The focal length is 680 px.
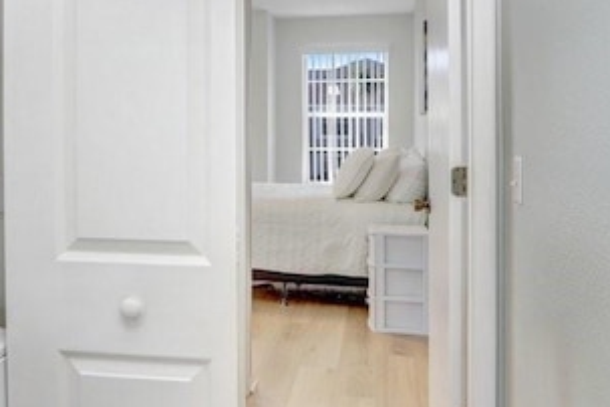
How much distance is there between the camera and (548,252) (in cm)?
150

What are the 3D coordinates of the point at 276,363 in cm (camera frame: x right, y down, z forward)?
(-16, 79, 355)

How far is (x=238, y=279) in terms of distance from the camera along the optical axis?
1455mm

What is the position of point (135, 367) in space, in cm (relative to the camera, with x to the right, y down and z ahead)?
(-36, 34, 143)

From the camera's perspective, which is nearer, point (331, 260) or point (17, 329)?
point (17, 329)

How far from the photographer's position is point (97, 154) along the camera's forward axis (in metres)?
1.36

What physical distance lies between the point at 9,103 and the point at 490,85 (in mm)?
1267

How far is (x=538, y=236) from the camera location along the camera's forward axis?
1586 millimetres

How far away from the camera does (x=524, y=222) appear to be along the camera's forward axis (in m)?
1.73

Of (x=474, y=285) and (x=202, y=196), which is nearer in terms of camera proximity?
(x=202, y=196)

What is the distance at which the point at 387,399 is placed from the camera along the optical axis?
3208 mm

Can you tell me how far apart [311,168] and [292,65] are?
1.30 m

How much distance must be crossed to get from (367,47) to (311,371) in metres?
5.56

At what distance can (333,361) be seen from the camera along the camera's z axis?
3.63m

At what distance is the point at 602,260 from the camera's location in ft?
3.78

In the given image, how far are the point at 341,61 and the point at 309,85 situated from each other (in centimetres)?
50

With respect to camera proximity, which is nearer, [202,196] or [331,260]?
[202,196]

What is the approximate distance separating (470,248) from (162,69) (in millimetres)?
1067

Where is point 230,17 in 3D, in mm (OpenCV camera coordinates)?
(-149, -374, 1324)

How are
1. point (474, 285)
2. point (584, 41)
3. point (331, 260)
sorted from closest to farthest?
point (584, 41) < point (474, 285) < point (331, 260)

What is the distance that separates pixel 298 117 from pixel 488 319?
6.64 m

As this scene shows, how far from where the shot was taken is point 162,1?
132cm

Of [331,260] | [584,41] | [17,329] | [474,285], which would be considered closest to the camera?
[584,41]
